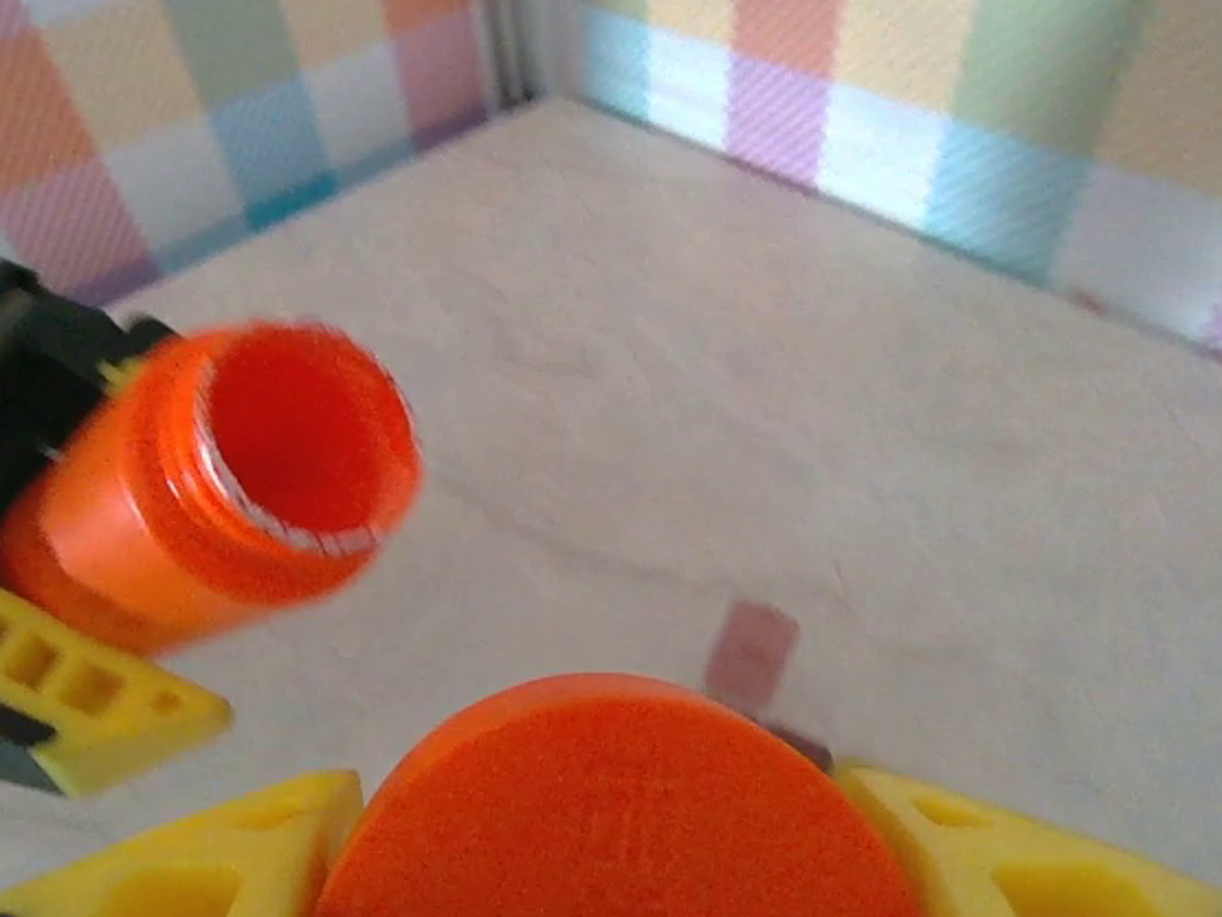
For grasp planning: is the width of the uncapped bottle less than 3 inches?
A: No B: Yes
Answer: B
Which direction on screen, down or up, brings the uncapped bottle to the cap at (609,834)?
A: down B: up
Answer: A
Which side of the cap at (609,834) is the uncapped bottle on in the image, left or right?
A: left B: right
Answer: A
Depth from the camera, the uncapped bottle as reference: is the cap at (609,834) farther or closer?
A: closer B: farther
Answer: A
